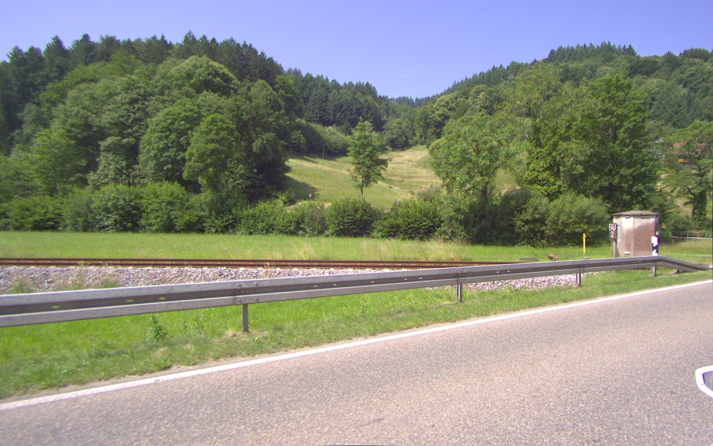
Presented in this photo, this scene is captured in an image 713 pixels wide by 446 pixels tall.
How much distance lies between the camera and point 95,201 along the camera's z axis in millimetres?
45023

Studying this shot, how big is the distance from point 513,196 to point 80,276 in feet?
108

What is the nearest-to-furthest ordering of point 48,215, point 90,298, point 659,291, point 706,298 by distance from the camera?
point 706,298
point 659,291
point 90,298
point 48,215

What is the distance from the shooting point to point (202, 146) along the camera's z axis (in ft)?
138

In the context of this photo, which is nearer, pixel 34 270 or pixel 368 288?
pixel 368 288

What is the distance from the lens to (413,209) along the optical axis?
39631mm

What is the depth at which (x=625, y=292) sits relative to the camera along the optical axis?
8.11m

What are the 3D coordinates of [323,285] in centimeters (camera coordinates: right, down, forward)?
(-54, 86, 543)

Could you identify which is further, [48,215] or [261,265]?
[48,215]

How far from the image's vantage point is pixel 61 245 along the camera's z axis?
65.0 ft

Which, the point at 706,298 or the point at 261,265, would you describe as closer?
the point at 706,298

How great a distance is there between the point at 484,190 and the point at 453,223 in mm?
4393

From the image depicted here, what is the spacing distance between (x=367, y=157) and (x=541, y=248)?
20248 millimetres

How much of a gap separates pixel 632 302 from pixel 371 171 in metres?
33.2

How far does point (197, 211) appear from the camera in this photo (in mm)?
44123

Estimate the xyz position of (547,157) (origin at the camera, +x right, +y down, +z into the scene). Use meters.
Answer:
(20.64, -7.24, 40.16)

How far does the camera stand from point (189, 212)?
44758 millimetres

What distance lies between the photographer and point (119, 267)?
40.6 feet

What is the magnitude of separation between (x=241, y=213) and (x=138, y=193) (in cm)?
1428

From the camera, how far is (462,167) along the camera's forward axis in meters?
31.7

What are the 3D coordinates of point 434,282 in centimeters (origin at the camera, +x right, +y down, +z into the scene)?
(133, 96, 647)

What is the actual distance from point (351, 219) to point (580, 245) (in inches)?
859

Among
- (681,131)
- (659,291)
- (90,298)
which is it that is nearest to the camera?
(659,291)
